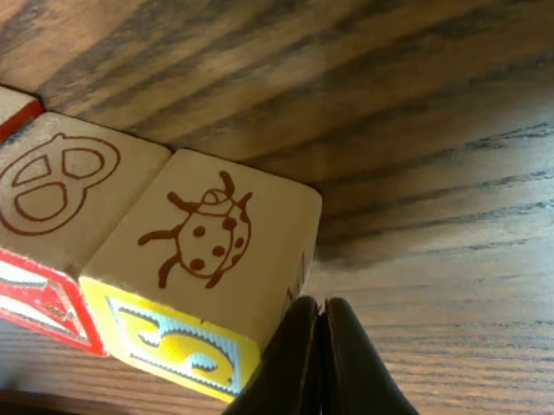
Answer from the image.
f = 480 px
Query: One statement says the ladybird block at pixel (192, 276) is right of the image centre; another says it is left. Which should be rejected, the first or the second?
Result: The first
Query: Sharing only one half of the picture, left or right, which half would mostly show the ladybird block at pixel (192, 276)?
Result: Left
